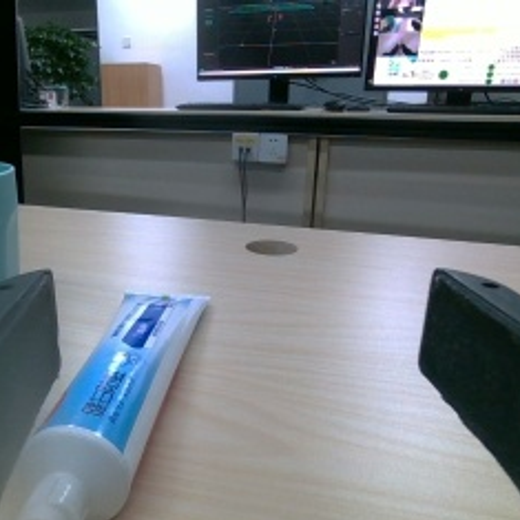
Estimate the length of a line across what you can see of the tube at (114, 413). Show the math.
Real size ~ 3.3 cm
Edges: (66, 394), (150, 428)
Apparent size = sqrt((150 - 66)**2 + (428 - 394)**2) = 91 px
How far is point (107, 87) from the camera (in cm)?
234.9
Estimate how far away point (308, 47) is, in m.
1.663
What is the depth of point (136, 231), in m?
0.513
